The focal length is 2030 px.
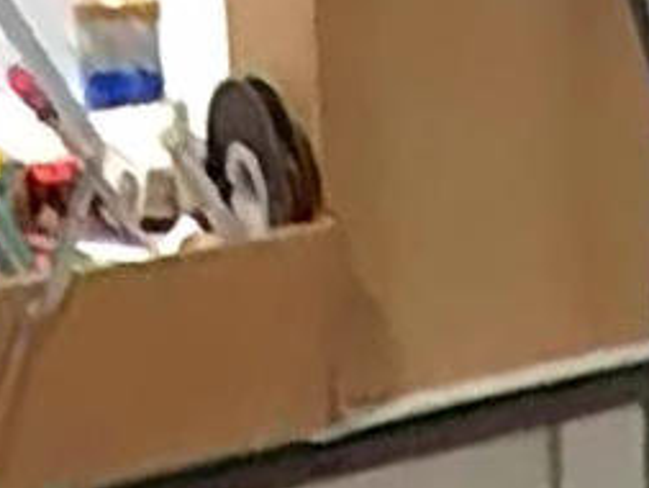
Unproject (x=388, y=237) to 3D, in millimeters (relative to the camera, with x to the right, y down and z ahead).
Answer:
(37, -4, 1167)

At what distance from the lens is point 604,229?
102.8cm

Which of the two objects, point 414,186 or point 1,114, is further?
point 1,114

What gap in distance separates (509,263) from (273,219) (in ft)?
0.714

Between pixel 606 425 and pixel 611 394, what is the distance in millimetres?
22

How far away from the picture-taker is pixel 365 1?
3.623 ft

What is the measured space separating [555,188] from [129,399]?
24.5cm

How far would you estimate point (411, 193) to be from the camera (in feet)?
3.734

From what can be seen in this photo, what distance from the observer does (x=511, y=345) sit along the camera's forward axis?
1.132m

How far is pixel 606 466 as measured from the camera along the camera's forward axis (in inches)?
41.14

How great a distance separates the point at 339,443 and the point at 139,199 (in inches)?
6.17

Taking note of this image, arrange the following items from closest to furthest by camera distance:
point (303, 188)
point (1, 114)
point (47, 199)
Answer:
point (303, 188) < point (47, 199) < point (1, 114)

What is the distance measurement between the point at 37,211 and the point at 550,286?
0.901 feet

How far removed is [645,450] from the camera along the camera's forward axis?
3.329 feet

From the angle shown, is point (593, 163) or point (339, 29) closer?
point (593, 163)

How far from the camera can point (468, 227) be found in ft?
3.637

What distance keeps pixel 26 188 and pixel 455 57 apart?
0.231 m

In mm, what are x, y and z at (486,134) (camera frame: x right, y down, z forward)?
(85, -57, 1063)

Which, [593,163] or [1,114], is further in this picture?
[1,114]

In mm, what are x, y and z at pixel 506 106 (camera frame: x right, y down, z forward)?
(93, -70, 1038)

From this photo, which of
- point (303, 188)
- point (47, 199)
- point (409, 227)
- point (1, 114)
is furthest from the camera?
point (1, 114)

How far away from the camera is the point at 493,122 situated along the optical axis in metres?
1.054

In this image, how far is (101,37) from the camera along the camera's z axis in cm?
114.2
